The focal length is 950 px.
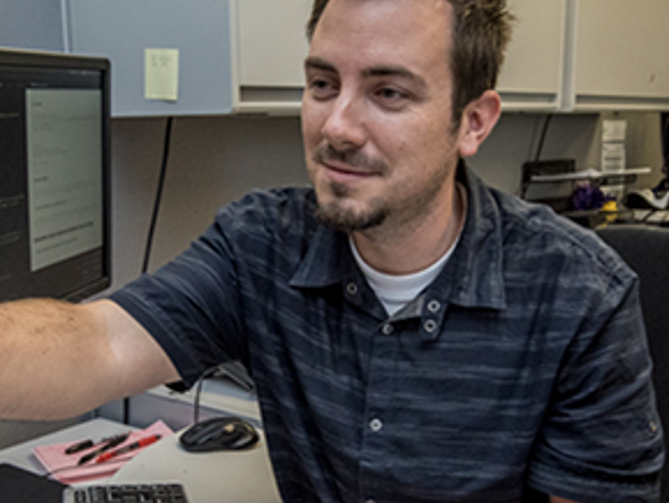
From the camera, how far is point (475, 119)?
126 centimetres

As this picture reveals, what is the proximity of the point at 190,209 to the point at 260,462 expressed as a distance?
0.67 meters

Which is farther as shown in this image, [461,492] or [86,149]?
[86,149]

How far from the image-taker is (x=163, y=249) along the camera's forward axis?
1.74 metres

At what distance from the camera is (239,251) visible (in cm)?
120

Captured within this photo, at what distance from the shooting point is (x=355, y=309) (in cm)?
114

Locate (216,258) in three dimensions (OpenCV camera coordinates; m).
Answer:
(-0.15, 0.01, 1.19)

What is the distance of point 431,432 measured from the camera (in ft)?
3.59

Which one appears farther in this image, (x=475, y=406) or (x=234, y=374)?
(x=234, y=374)

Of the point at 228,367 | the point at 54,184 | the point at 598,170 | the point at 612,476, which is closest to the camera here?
the point at 612,476

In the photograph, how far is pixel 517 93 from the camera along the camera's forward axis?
2.14 meters

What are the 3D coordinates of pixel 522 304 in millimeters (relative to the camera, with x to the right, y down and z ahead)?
(215, 65, 1116)

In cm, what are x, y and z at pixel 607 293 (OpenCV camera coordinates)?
(31, 5, 112)

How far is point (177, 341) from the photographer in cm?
113

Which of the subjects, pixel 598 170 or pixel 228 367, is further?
pixel 598 170

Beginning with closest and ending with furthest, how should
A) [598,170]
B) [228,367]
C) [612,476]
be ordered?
[612,476] < [228,367] < [598,170]

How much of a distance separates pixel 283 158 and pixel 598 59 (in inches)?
37.7

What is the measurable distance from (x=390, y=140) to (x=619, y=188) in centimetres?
229

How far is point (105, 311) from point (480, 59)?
22.0 inches

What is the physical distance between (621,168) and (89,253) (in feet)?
7.66

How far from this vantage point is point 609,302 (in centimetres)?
111

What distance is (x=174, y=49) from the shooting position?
1.44 meters

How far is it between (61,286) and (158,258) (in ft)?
1.32
